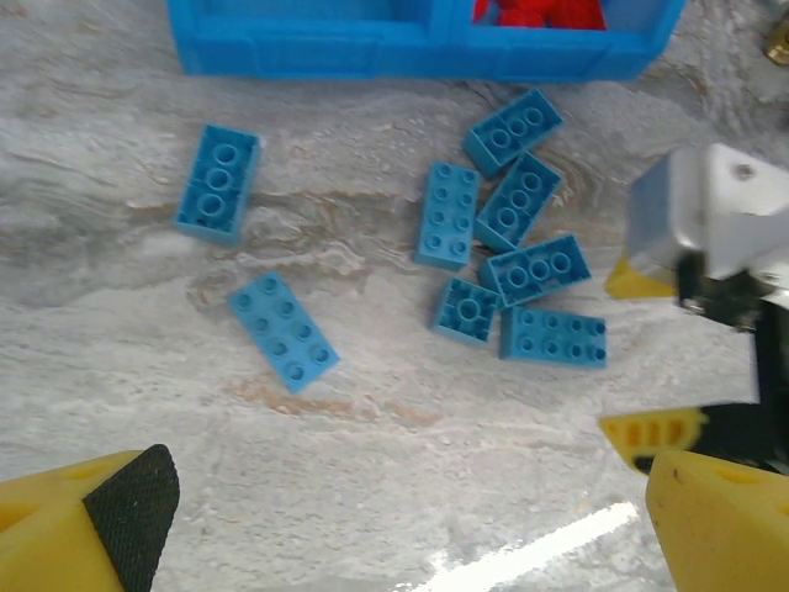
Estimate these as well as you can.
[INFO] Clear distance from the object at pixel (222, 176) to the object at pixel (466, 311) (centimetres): 11.8
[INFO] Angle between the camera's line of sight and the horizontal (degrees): 73
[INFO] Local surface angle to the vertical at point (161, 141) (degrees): 90
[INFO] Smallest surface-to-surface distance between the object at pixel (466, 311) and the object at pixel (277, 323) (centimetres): 5.6
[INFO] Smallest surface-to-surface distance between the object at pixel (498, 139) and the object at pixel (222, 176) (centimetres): 13.0
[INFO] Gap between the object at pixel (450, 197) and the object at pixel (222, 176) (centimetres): 10.0
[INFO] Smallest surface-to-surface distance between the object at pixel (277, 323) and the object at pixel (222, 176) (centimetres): 2.5
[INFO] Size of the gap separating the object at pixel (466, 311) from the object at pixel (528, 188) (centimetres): 2.8
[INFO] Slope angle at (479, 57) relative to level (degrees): 83
